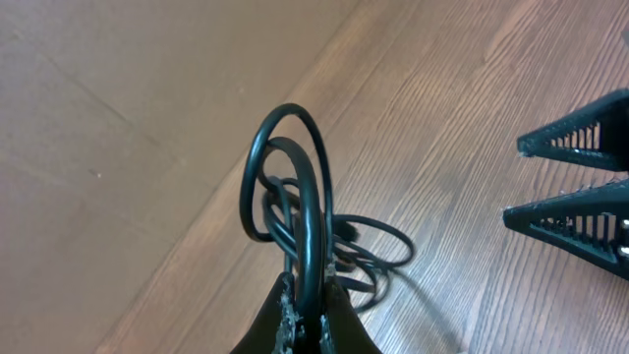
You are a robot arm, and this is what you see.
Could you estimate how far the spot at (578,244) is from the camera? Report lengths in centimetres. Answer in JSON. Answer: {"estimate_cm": 19.7}
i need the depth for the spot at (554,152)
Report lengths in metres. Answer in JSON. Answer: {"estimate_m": 0.274}
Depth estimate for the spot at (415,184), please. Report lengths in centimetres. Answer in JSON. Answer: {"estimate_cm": 54.6}
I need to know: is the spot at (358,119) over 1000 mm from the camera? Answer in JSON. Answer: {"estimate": false}
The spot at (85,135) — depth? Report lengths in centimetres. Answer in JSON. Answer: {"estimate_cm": 48.9}
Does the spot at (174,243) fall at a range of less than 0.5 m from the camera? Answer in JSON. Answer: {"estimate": false}
